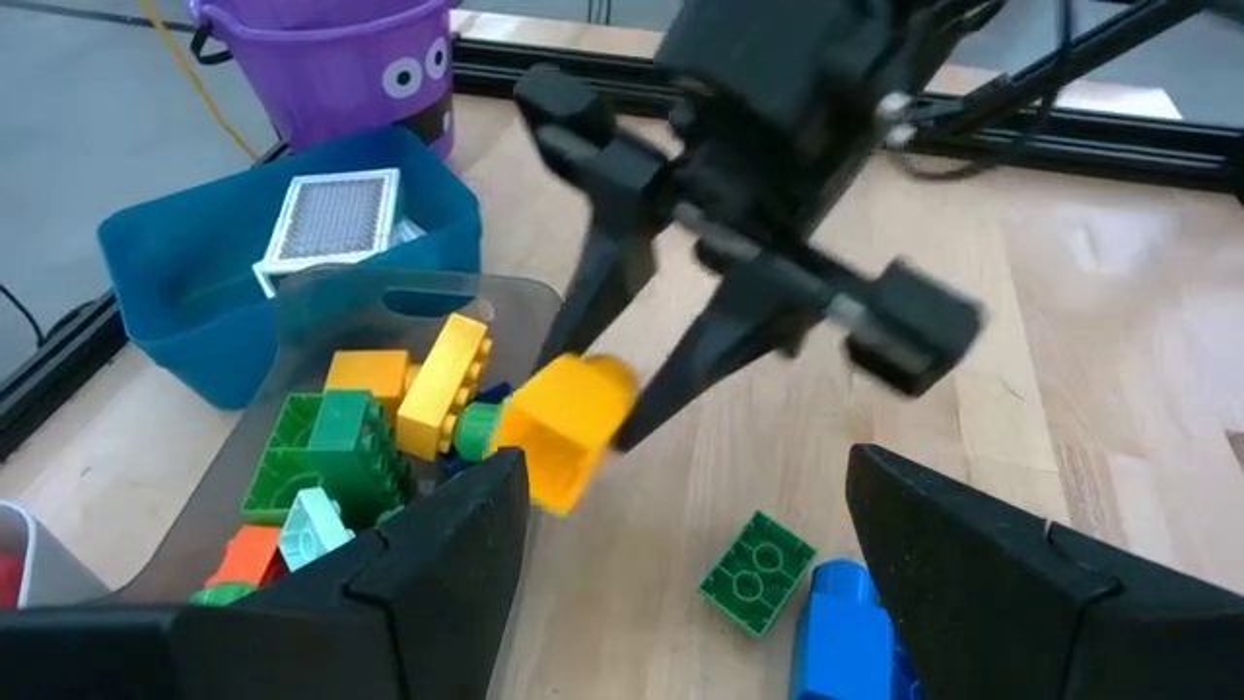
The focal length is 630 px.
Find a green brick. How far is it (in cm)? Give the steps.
Location: (759, 570)
Edge pixels: (727, 615), (792, 531)
Size in pixels = √((792 − 727)² + (615 − 531)²) = 106 px
Physical size ≈ 4.7 cm
Distance from the camera = focal length × physical size / size in pixels = 630 × 4.7 / 106 = 27.9 cm
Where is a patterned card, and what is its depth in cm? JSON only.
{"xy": [335, 220], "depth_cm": 36.6}
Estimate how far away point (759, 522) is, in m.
0.29
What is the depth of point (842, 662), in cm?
23.6
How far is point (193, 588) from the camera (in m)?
0.25
